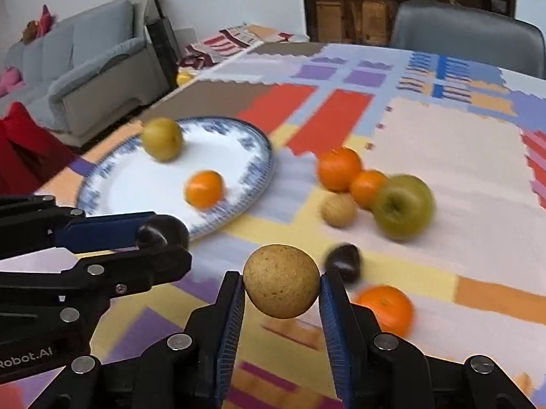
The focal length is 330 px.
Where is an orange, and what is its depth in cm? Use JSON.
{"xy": [392, 309], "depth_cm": 16.6}
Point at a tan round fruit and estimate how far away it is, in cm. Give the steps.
Location: (339, 206)
Edges: (319, 210), (356, 210)
Size in the image = 356 - 319 = 37 px
Real size ~ 2.8 cm
Distance from the camera = focal length * real size / size in the image = 330 * 2.8 / 37 = 25.0 cm
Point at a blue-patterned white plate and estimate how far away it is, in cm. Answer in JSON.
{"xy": [127, 183], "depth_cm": 33.3}
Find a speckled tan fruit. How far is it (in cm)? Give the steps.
Location: (280, 276)
Edges: (243, 278), (318, 284)
Size in the image = sqrt((318 - 243)**2 + (284 - 278)**2) = 75 px
Real size ~ 2.7 cm
Distance from the camera = focal length * real size / size in the image = 330 * 2.7 / 75 = 11.9 cm
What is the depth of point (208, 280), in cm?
23.3
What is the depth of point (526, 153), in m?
0.308
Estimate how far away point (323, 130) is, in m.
0.378
